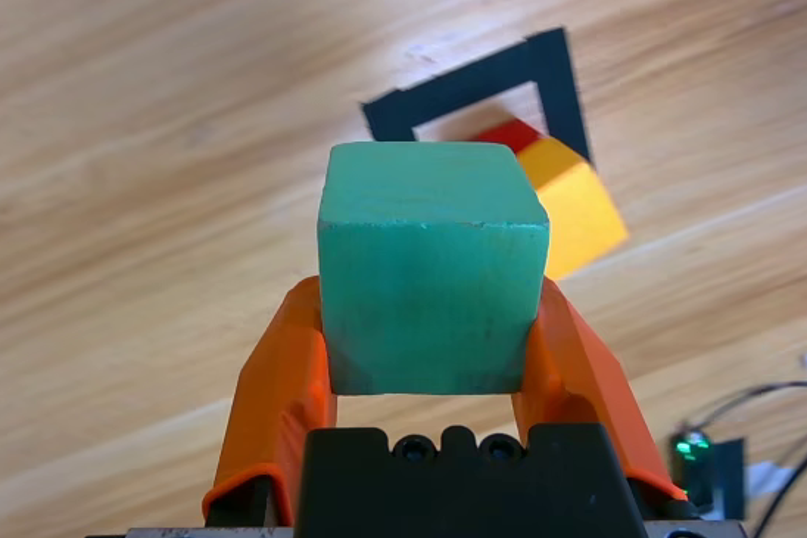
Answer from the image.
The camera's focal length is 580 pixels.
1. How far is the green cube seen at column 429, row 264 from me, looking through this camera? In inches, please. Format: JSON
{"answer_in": 4.0}
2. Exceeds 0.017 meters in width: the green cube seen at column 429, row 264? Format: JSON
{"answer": true}
